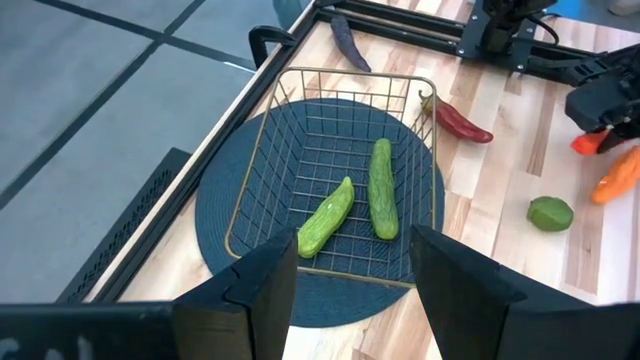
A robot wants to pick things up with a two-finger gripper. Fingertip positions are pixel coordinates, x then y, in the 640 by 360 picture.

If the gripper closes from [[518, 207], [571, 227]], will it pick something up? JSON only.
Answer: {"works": true}

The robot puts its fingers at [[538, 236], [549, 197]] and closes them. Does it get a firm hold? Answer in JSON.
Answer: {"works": true}

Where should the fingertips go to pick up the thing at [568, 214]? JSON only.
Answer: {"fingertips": [[525, 197], [565, 238]]}

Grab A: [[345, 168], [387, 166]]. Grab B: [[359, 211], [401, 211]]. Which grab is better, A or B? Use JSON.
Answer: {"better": "B", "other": "off_balance"}

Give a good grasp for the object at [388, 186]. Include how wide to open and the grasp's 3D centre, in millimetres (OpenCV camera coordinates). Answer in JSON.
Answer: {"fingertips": [[359, 191], [398, 191]], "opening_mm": 59, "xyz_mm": [86, 12, 494]}

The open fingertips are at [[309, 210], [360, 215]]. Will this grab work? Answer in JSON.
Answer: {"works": true}

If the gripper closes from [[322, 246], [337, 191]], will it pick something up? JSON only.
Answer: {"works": false, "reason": "finger_hits_object"}

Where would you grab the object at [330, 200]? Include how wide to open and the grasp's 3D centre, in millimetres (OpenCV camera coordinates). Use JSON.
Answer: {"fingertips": [[313, 209], [345, 232]], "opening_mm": 59, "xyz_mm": [9, 54, 475]}

